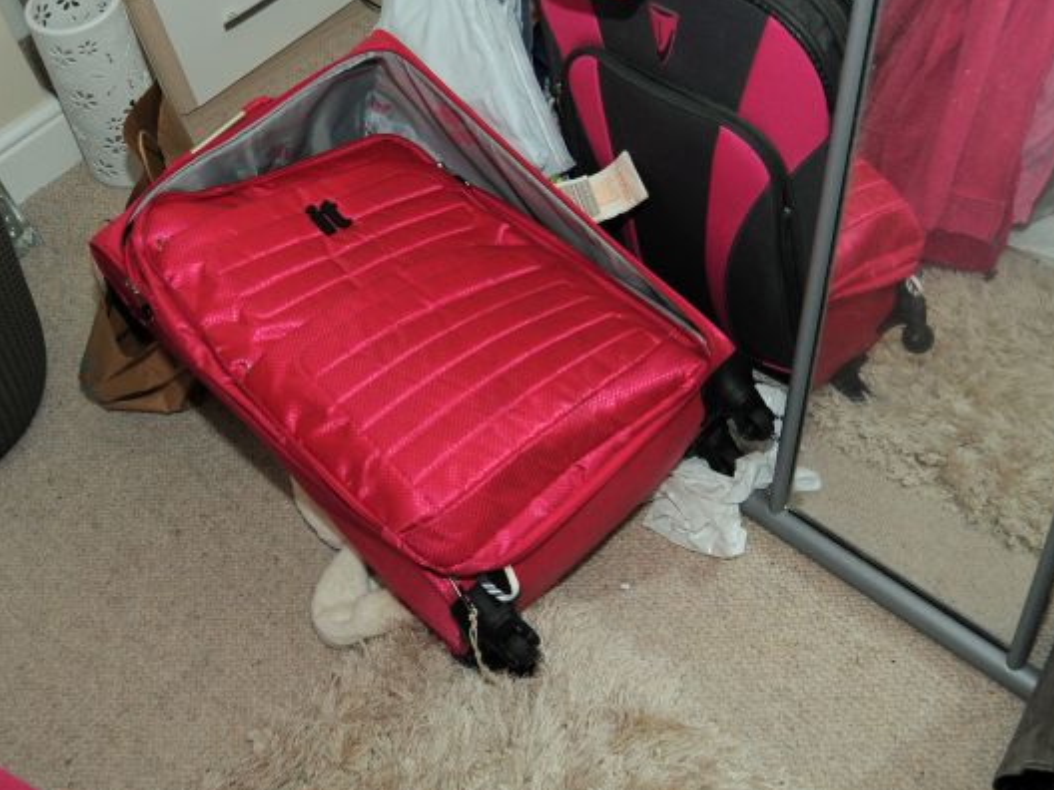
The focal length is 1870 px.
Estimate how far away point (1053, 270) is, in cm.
165.8
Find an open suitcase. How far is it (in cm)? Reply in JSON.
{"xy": [426, 340], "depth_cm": 186.5}
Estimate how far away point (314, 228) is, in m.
1.96
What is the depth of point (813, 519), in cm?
198.8
